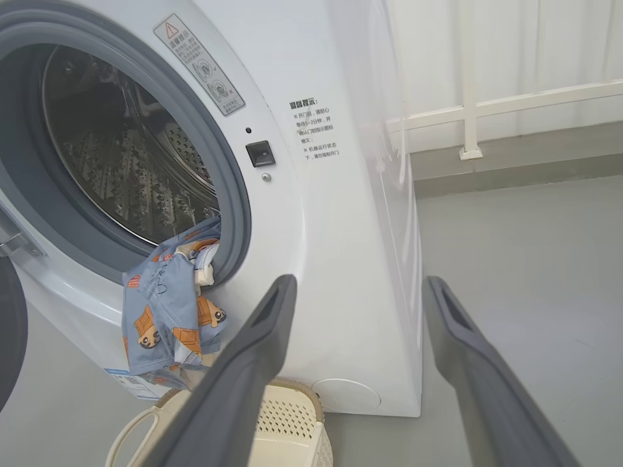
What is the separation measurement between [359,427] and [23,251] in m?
0.567

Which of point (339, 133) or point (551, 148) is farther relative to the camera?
point (551, 148)

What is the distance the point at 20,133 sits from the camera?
1.391ft

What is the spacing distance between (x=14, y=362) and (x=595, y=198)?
4.178 feet

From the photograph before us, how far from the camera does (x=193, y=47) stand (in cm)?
26.9

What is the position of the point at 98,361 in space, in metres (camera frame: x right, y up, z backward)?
(-0.395, -0.240, -0.613)

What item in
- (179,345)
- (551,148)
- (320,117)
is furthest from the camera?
(551,148)

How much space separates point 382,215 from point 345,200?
47mm

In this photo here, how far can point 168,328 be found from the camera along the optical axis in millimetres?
409

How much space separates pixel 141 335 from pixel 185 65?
12.90 inches

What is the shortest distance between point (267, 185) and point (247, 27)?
12.8 centimetres

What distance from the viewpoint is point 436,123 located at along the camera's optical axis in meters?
1.077

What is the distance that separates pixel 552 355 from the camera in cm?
48.2

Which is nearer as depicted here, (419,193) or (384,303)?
(384,303)

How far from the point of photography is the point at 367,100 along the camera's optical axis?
27.4 centimetres

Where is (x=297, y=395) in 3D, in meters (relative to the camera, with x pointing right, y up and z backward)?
(-0.021, -0.241, -0.455)

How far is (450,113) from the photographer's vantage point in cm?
104.9

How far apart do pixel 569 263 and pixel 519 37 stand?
0.704 meters

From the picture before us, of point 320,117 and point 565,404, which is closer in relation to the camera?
point 320,117

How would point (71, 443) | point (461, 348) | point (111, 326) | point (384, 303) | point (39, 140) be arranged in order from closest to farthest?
point (461, 348) → point (384, 303) → point (39, 140) → point (111, 326) → point (71, 443)

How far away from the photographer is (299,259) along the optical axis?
339 mm

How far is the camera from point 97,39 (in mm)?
287

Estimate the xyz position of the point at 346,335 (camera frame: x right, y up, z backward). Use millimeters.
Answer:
(43, -128, -384)
